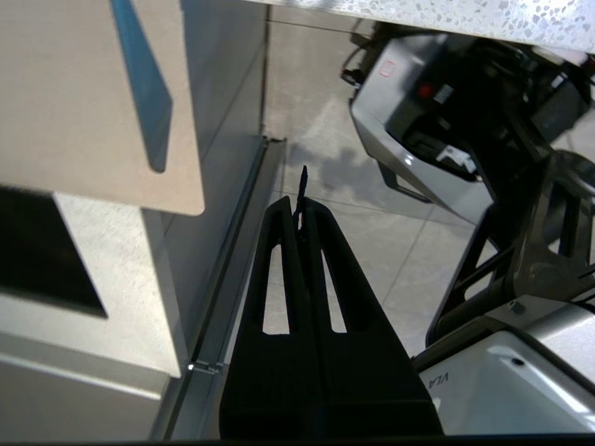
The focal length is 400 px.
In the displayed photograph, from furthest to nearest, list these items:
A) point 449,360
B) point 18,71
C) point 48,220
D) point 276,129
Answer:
point 276,129
point 48,220
point 449,360
point 18,71

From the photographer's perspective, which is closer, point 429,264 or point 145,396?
point 145,396

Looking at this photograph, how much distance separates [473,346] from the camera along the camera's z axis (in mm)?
407

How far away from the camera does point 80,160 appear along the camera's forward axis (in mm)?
357

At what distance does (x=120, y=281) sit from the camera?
50.5 cm

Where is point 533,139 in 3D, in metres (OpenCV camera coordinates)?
(0.413, -0.148, 0.741)

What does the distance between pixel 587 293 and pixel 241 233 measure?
2.463ft

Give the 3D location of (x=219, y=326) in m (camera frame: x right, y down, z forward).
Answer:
(-0.166, 0.218, 0.830)

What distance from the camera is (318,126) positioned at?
1.17 metres

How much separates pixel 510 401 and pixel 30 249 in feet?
2.63

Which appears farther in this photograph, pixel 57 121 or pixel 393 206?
pixel 393 206

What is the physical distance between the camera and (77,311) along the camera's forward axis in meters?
0.67

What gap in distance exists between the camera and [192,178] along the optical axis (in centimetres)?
35.4

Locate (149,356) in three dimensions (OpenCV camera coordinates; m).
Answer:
(-0.273, 0.246, 0.709)

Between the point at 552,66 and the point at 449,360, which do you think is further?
the point at 552,66

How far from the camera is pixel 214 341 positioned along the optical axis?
0.82m

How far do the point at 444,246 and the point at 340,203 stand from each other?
37.9 cm

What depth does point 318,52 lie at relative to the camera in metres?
1.03

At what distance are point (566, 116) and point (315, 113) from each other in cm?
58.9

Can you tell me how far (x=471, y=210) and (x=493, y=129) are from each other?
0.22 m

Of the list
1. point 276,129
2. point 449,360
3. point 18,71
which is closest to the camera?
point 18,71

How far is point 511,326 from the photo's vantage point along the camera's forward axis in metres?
0.37

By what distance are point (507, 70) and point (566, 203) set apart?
14.06 inches
